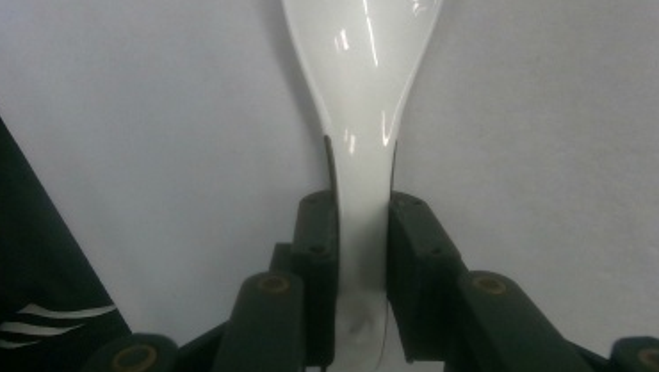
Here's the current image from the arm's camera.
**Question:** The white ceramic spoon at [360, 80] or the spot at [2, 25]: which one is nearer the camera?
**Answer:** The white ceramic spoon at [360, 80]

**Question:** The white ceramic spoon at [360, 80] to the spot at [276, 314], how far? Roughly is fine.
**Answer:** 2 inches

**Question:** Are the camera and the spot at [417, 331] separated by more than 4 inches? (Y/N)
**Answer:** N

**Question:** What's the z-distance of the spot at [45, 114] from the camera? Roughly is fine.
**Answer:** 4 inches

